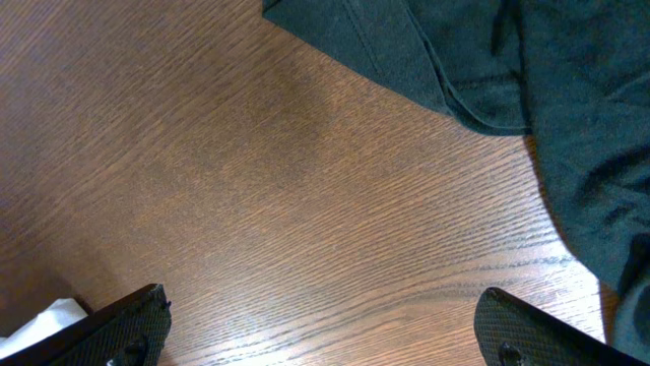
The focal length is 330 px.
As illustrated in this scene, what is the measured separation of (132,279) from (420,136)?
0.23 metres

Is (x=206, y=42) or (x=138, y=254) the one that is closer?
(x=206, y=42)

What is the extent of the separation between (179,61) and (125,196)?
0.341 ft

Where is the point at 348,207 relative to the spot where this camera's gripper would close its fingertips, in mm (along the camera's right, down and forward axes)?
(16, -20, 99)

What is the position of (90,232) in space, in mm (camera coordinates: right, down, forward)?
(-175, 38, 247)

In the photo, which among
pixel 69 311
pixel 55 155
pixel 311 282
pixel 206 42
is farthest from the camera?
pixel 69 311

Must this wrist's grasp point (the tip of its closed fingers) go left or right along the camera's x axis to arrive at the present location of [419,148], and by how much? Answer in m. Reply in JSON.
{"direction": "right", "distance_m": 0.052}

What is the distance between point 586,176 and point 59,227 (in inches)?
13.64

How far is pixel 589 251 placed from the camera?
0.17 metres

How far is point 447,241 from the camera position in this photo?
18.5 cm

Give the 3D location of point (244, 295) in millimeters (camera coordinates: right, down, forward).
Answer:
(-54, 78, 228)

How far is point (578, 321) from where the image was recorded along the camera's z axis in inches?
7.05

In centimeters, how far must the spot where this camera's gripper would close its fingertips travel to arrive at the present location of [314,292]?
12.4

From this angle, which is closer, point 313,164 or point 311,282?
point 313,164

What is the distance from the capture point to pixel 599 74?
0.14 meters

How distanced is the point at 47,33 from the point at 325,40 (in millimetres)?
186

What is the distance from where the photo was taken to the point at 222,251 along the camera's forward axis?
0.730 feet

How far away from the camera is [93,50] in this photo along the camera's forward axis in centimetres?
20.7

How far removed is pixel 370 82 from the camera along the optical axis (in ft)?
0.57

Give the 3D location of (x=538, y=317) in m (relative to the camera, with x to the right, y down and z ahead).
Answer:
(0.048, 0.030, 0.072)

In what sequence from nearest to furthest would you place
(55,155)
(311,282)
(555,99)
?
(555,99) → (311,282) → (55,155)

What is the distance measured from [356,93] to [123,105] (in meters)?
0.15

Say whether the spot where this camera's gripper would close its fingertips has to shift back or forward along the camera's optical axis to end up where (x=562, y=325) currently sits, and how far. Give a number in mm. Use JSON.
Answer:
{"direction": "back", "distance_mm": 26}

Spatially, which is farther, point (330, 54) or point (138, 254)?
point (138, 254)

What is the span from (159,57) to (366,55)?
125mm

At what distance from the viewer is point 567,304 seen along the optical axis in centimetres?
17.8

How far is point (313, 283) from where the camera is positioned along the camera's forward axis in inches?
8.34
